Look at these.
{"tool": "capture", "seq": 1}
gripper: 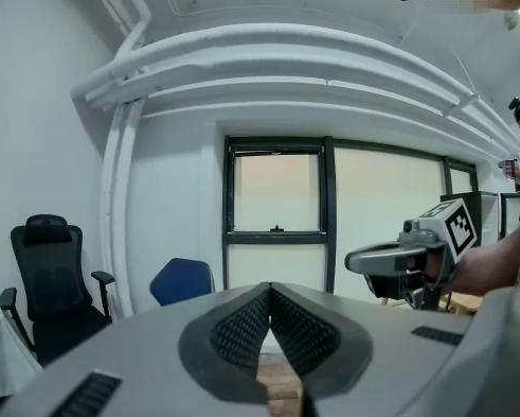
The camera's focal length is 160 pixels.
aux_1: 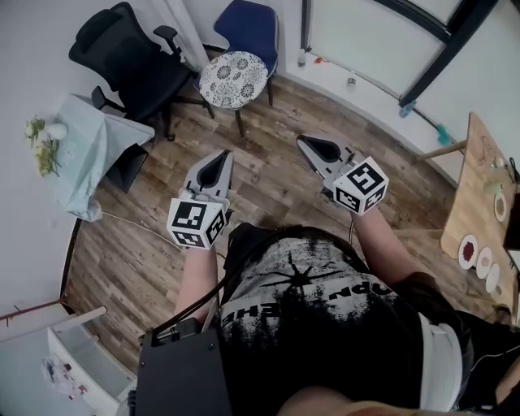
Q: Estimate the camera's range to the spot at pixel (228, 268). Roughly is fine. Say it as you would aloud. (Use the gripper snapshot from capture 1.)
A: one hundred thirty-five centimetres
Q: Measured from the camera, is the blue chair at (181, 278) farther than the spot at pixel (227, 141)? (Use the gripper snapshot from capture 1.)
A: nope
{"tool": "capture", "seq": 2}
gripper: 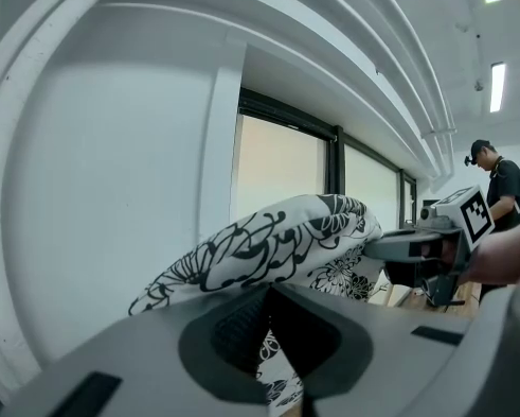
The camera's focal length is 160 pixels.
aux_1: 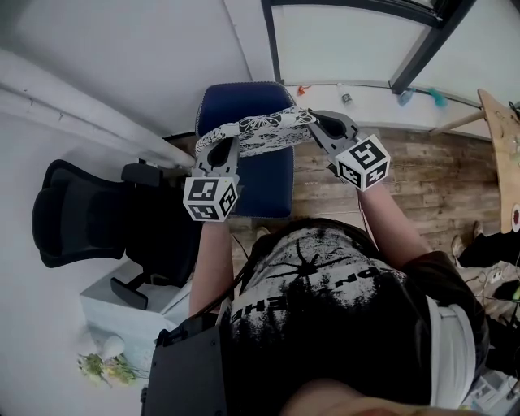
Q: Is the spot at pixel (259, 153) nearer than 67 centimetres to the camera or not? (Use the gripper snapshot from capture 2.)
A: nope
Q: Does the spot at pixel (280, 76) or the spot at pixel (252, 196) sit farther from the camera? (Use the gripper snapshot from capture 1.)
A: the spot at pixel (252, 196)
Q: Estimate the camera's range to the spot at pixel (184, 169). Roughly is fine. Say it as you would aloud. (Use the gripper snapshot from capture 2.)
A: forty-three centimetres
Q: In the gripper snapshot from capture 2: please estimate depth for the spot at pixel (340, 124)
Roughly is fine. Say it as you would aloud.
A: one hundred eight centimetres
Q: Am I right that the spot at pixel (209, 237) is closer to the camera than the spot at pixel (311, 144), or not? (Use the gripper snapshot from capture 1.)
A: yep
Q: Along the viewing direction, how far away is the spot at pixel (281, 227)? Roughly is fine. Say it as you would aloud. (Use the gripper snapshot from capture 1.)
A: one hundred thirty-six centimetres
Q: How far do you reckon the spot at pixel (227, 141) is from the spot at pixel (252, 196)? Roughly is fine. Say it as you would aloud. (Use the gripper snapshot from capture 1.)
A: fifty-two centimetres
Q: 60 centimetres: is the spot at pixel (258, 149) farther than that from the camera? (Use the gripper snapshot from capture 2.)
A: yep
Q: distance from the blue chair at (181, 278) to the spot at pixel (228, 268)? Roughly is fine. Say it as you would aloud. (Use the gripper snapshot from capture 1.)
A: fifty-five centimetres
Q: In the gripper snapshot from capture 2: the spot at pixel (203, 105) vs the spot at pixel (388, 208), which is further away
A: the spot at pixel (388, 208)
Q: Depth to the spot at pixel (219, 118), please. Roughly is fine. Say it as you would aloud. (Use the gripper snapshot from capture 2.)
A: forty-six centimetres
